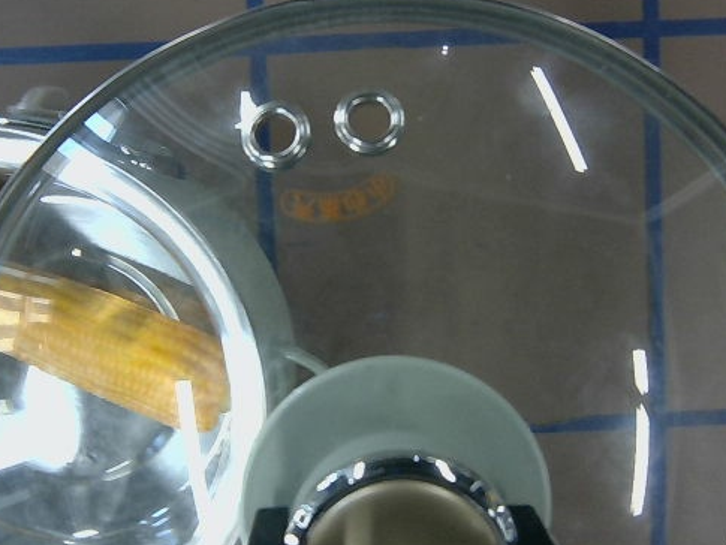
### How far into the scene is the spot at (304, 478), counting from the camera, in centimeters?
~14.5 centimeters

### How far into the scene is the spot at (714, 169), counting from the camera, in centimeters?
~18.4 centimeters

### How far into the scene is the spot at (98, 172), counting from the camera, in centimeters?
~19.0 centimeters

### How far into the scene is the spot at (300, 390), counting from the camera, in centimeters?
~15.1 centimeters

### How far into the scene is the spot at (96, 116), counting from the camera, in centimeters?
~17.9 centimeters

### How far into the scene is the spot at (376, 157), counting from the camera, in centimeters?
~22.6 centimeters

